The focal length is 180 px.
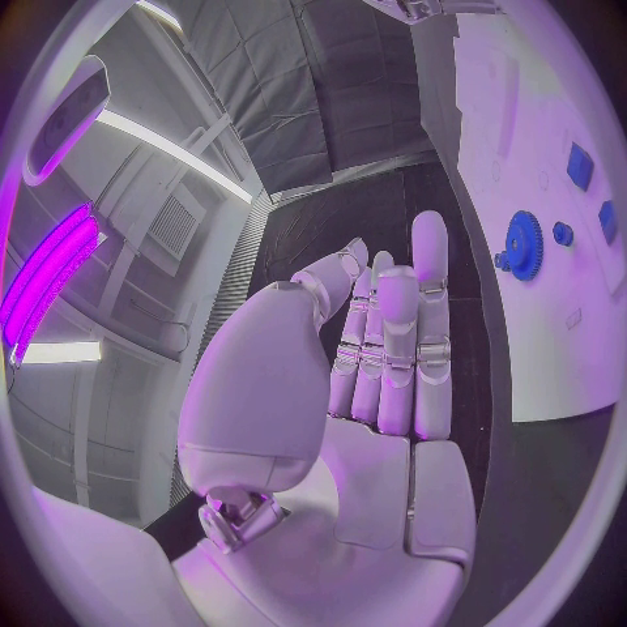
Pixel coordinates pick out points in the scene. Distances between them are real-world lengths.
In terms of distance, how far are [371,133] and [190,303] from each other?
1740mm

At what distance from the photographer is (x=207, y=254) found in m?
1.624

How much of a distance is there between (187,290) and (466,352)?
2.138 m

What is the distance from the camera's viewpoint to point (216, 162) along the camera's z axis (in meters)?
1.714

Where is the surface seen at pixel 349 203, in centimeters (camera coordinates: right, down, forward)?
(19.0, -52.8, 96.9)

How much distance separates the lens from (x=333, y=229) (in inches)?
37.40

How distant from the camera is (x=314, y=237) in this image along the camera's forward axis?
99.5 centimetres

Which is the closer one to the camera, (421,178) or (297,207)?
(421,178)

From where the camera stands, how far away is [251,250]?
4.102 ft

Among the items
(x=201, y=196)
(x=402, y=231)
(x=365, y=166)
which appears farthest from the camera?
(x=201, y=196)

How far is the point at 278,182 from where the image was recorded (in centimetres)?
117.0

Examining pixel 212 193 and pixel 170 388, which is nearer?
pixel 170 388

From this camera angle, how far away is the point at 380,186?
909 mm

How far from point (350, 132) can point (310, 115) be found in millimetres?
253

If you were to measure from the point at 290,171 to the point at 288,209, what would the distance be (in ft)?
0.740

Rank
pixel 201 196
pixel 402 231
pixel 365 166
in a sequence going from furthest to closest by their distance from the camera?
pixel 201 196 > pixel 365 166 > pixel 402 231

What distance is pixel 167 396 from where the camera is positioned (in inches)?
44.22

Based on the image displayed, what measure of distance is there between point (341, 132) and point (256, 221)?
0.877m

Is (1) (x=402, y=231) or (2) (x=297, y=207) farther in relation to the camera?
(2) (x=297, y=207)

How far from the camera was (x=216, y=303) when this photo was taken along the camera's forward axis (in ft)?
4.070

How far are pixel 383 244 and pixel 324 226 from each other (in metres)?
0.369

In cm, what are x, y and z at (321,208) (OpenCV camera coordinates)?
(3.0, -54.2, 106.1)

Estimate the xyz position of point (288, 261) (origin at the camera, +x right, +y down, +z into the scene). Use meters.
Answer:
(-0.172, -0.248, 1.021)
